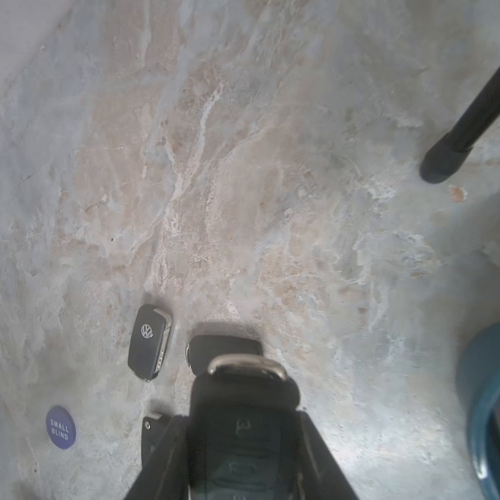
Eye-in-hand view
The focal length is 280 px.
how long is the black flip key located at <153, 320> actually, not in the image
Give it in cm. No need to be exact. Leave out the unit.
7

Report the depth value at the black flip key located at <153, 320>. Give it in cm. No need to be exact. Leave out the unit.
26

